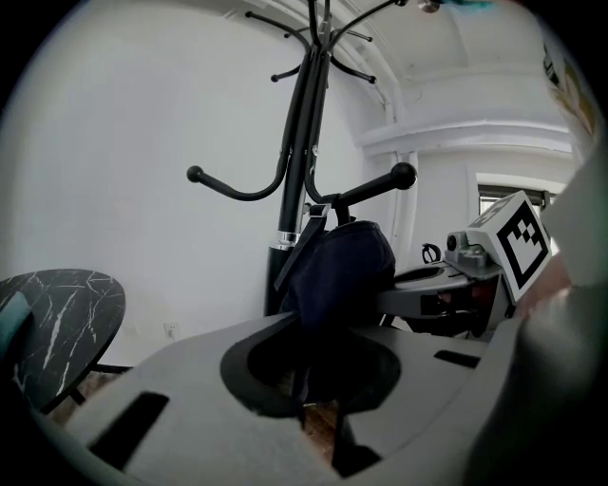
Seen from the camera, pixel [234, 196] lies at a depth of 15.8 centimetres.
The estimated distance from pixel [373, 193] to the dark bag at pixel [340, 271] is 7.1 centimetres.
The depth of pixel [325, 121] is 99.0 centimetres.
Going straight from pixel [296, 147] to pixel [325, 121] covers 122.6 centimetres.
From the viewpoint of this photo, pixel [373, 193] is 11.0 centimetres away.
From where the picture was taken, the dark bag at pixel [340, 271] is about 9.7 centimetres away.
Along the viewing axis, pixel [381, 200] lies beyond pixel [296, 147] by 128.9 centimetres.
